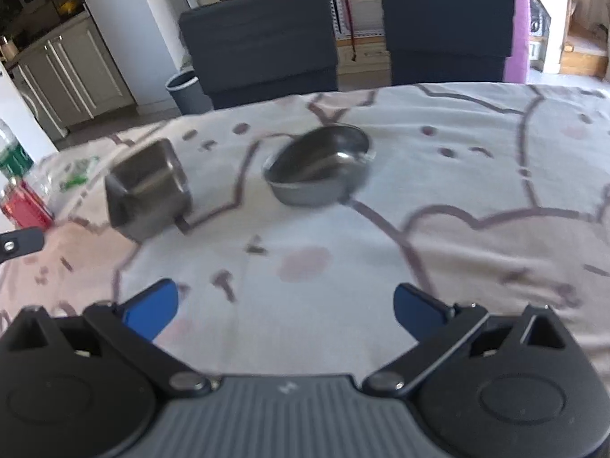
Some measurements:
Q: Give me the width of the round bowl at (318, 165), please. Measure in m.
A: 0.111 metres
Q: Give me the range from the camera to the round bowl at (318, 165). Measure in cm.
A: 37.5 centimetres
